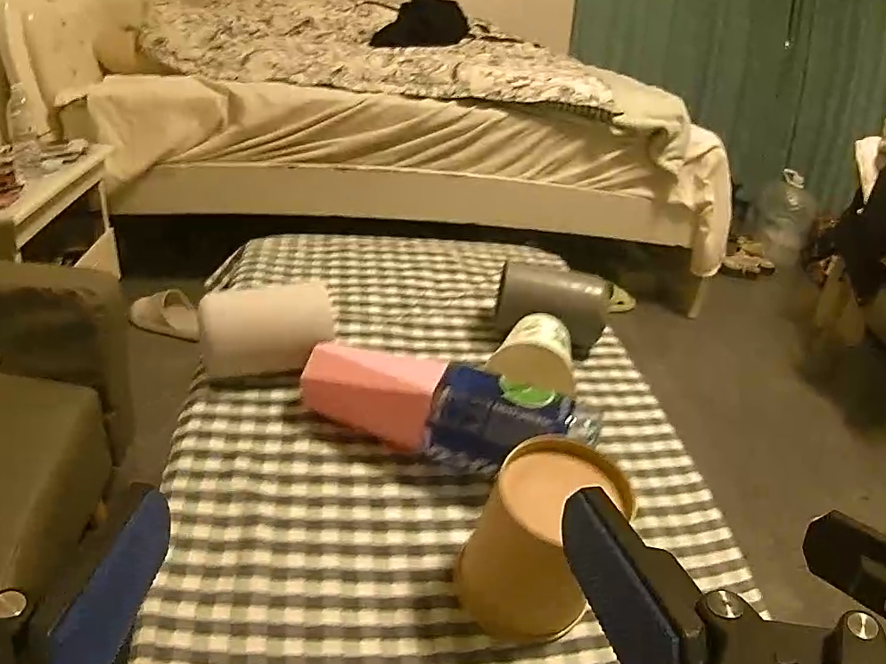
Horizontal position check: is the grey cylinder right or left of the white roll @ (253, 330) in the image?
Right
With fingers that open to 3in, is the white roll narrow enough for the gripper to close around it? Yes or no?
Yes
